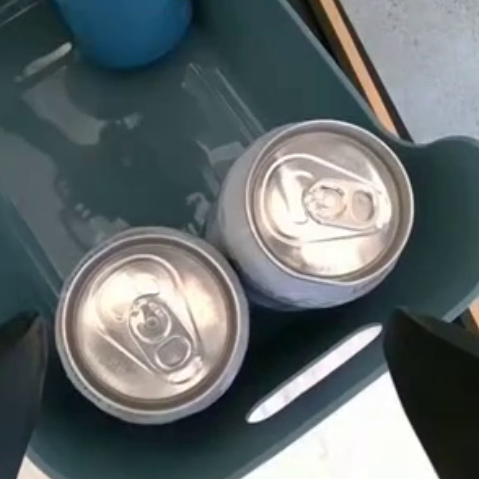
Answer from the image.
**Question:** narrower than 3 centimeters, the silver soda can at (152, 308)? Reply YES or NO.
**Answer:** NO

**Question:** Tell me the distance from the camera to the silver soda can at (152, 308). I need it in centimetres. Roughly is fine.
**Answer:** 17

